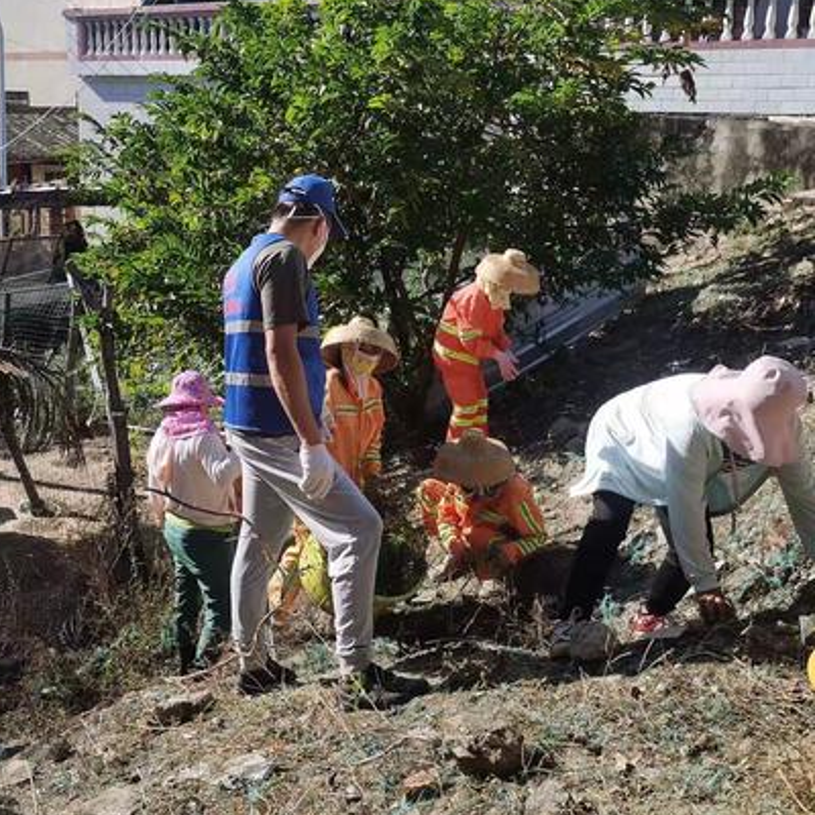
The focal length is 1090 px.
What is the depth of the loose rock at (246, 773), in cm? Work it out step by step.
Edges: (217, 781), (276, 765)
Actual size ≈ 18.7 cm
Size in the image = √((276 − 217)² + (781 − 765)²) = 61 px
Distance = focal length × actual size ÷ size in the image = 1090 × 18.7 ÷ 61 = 334.1 cm
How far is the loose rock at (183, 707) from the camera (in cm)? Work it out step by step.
Edges: (152, 716), (214, 700)
Actual size ≈ 23.3 cm
Size in the image = √((214 − 152)² + (716 − 700)²) = 64 px
Distance = focal length × actual size ÷ size in the image = 1090 × 23.3 ÷ 64 = 396.8 cm
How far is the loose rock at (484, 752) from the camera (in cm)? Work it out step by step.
Edges: (450, 751), (527, 751)
Actual size ≈ 21.2 cm
Size in the image = 527 − 450 = 77 px
Distance = focal length × actual size ÷ size in the image = 1090 × 21.2 ÷ 77 = 300.1 cm
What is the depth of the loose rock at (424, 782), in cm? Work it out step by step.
Edges: (401, 784), (443, 784)
Actual size ≈ 11.6 cm
Size in the image = 443 − 401 = 42 px
Distance = focal length × actual size ÷ size in the image = 1090 × 11.6 ÷ 42 = 301.0 cm
